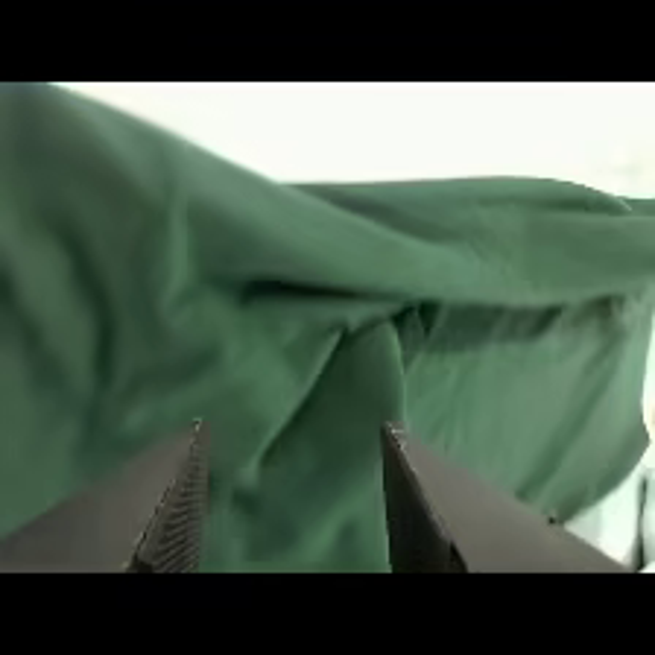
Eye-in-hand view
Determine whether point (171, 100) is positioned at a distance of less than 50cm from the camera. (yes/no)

yes

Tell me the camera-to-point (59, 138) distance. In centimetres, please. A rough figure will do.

25cm

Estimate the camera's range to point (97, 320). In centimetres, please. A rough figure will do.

28cm

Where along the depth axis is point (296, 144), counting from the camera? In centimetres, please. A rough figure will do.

33cm

